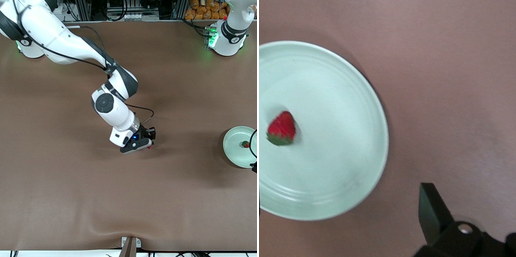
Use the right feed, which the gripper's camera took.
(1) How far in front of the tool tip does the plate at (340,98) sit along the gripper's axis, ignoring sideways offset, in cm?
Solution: 13.5cm along the approach axis.
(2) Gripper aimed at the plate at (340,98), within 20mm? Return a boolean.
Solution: false
